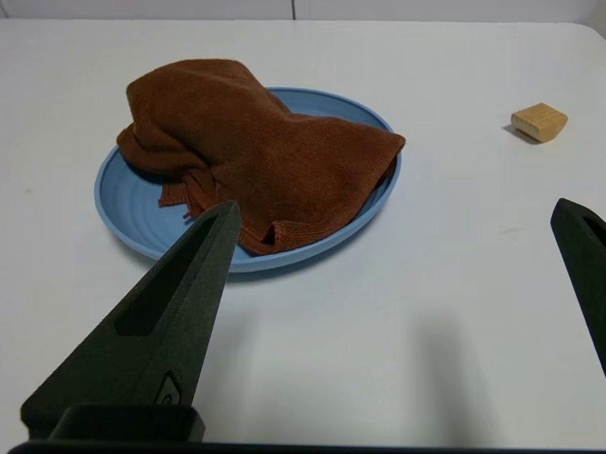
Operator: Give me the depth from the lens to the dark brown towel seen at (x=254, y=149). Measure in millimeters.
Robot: 239 mm
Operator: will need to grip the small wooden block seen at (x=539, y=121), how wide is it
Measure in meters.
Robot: 0.037 m
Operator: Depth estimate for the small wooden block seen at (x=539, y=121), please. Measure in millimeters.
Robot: 330 mm
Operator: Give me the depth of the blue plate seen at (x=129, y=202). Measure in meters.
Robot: 0.267 m
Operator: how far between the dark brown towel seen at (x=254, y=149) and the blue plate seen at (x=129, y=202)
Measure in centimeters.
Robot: 9.9 cm
